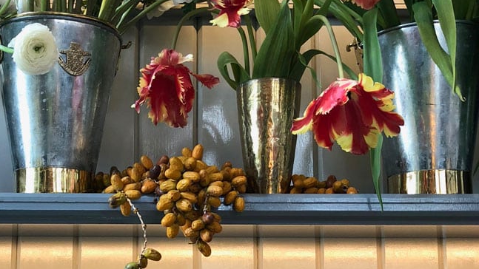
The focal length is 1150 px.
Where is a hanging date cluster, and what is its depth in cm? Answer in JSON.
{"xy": [176, 201], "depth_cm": 145.2}
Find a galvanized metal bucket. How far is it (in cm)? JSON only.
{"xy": [58, 102], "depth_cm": 152.6}
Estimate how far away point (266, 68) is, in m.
1.54
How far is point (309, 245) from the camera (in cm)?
171.9
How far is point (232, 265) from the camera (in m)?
1.72
